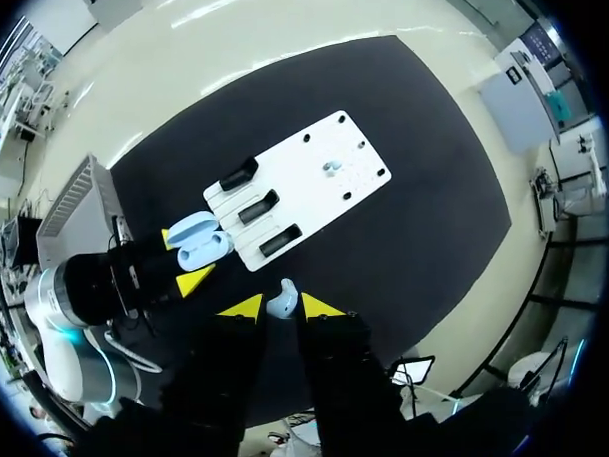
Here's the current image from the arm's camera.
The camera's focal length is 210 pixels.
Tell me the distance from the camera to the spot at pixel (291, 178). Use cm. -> Around 33.8 cm
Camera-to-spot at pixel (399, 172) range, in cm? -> Around 36.6 cm
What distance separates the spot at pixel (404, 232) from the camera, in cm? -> Around 36.2 cm
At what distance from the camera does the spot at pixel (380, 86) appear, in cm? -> Around 37.4 cm
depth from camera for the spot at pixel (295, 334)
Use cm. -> Around 33.3 cm
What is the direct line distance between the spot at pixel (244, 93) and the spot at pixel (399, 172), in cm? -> Around 33.8 cm
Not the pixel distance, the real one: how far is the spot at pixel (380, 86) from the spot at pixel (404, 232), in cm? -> Around 32.3 cm
